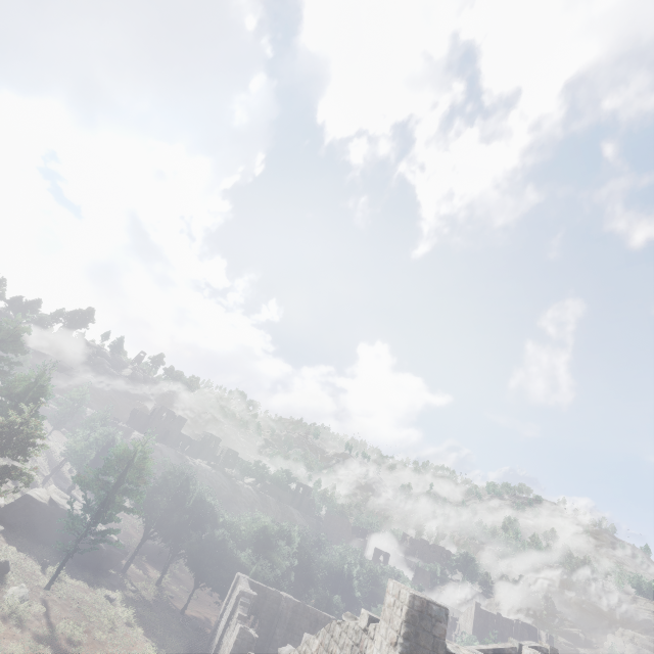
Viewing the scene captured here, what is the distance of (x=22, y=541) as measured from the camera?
1079 inches

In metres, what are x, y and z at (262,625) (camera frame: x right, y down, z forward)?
(-6.12, 28.21, 30.86)

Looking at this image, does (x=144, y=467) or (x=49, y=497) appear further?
(x=49, y=497)

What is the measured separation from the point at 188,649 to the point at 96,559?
1207cm

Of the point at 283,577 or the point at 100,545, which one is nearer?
the point at 100,545

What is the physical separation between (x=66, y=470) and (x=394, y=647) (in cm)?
7260

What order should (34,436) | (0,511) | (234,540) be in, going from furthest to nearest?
(234,540)
(0,511)
(34,436)

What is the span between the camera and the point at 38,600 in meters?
22.3

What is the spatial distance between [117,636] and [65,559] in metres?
6.76

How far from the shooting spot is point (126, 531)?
53312 millimetres

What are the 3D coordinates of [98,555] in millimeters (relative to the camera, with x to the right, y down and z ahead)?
(-22230, 22230, 31828)

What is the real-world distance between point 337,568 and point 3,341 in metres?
58.8

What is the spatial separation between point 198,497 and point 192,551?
5.79 meters

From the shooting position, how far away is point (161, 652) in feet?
83.4

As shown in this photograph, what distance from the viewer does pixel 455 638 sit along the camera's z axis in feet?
256

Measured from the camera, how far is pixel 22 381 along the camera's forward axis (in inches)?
1134

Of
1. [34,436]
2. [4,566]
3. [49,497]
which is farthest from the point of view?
[49,497]

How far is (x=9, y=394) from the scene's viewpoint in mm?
28234

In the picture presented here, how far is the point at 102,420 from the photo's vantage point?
5769cm

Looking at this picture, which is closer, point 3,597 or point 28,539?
point 3,597

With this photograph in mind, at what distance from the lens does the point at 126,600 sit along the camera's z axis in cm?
2994

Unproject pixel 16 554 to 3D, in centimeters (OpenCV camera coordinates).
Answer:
(-2365, 1734, 2494)

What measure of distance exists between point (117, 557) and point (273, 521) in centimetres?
2035
